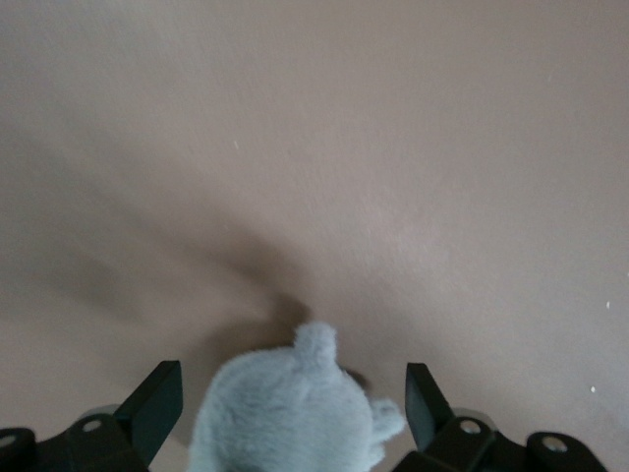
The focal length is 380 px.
1. Give the end-effector-frame move to the plush toy seen at (295, 413), all three parts. Report lengths in cm.
0.1 centimetres to the right, 1.2 centimetres down and 0.2 centimetres back, relative to the hand.
